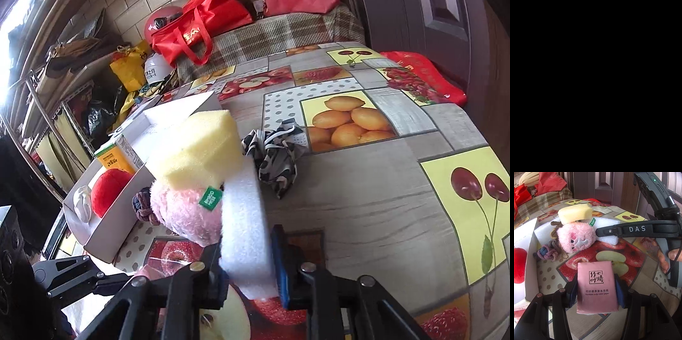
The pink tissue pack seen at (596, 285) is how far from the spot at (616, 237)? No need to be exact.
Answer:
The direct distance between the spot at (616, 237) and the pink tissue pack seen at (596, 285) works out to 4 inches.
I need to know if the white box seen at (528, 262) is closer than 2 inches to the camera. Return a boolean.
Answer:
False
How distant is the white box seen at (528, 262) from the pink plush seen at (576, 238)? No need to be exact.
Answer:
As the crow flies, the pink plush seen at (576, 238) to the white box seen at (528, 262) is 4 inches.
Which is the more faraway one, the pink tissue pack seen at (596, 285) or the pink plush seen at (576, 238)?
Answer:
As for the pink tissue pack seen at (596, 285) and the pink plush seen at (576, 238), the farther away is the pink plush.
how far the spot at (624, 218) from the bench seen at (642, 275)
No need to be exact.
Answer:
Measured point to point, the spot at (624, 218) and the bench seen at (642, 275) are 10 inches apart.
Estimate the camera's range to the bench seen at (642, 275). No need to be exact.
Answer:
The range from the camera to the bench seen at (642, 275) is 5 inches.
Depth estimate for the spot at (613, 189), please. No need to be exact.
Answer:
The spot at (613, 189) lies at roughly 20 inches from the camera.
